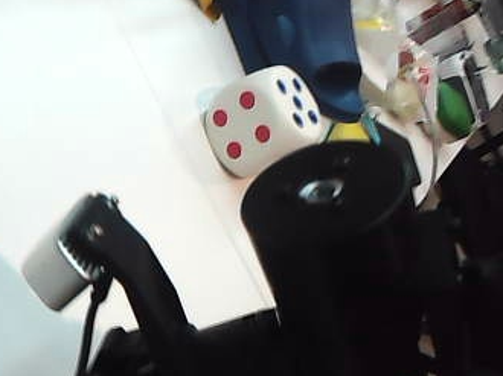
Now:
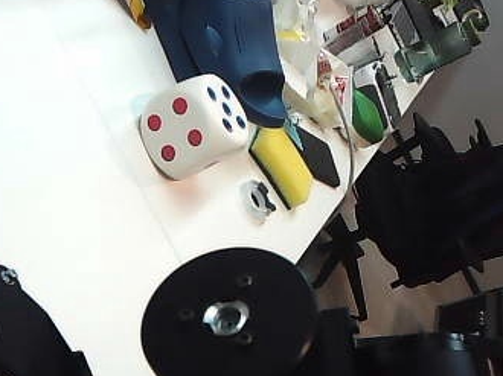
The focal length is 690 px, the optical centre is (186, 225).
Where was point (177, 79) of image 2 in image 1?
[246, 72]
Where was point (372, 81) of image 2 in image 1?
[459, 72]
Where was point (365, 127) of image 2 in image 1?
[450, 121]
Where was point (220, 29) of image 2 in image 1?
[293, 18]
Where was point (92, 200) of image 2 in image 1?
[152, 198]
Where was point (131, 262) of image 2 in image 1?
[192, 264]
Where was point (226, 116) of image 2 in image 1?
[297, 110]
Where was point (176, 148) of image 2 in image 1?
[242, 145]
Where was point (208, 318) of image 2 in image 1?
moved
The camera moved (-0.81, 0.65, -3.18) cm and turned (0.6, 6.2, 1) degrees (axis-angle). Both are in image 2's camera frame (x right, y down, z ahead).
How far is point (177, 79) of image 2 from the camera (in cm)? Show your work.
Same point in image 1: (246, 72)
Lens distortion: small
With the camera's turn undone = (246, 72) rotated by (-0.6, -6.2, -1) degrees = (169, 80)
Disparity in x = 169 − 177 = -8 px, too small to triangulate
Estimated depth ≈ 80.1 cm
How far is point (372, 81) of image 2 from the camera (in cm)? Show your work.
Same point in image 1: (459, 72)
Lens distortion: small
With the camera's turn undone = (459, 72) rotated by (-0.6, -6.2, -1) degrees = (373, 81)
Disparity in x = 373 − 372 = 1 px, too small to triangulate
Estimated depth ≈ 133.1 cm
